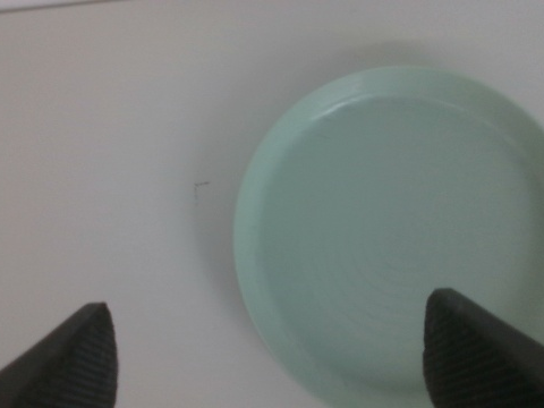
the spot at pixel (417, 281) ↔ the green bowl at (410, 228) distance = 3 cm
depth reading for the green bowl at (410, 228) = 30 cm
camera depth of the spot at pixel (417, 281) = 29 cm
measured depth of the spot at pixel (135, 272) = 28 cm
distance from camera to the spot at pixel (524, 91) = 32 cm
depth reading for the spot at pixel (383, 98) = 31 cm
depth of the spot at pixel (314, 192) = 30 cm
